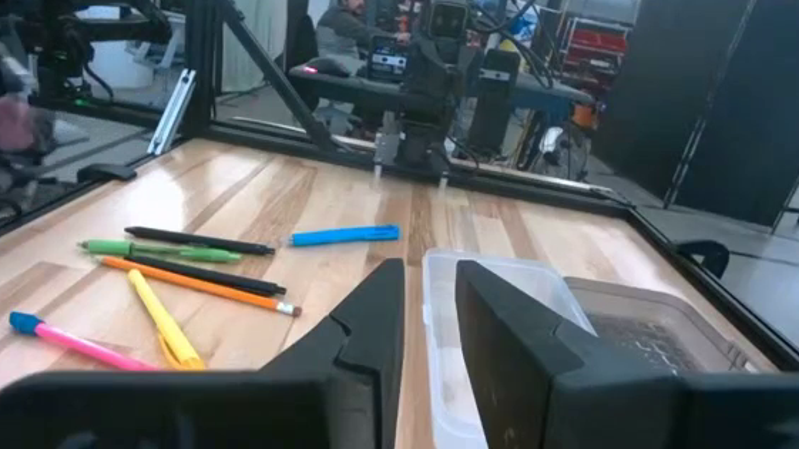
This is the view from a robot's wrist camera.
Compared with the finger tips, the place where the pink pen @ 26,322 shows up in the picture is lower.
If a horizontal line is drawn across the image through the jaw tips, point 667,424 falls below it.
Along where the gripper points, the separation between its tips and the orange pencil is 25.3 centimetres.
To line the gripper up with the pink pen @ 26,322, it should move 25.3 centimetres left and 13.2 centimetres down.
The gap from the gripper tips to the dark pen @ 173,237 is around 40.4 centimetres.
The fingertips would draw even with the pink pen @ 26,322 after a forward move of 16.3 centimetres.
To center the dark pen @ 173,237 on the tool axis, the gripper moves 21.9 centimetres left and 13.9 centimetres down.
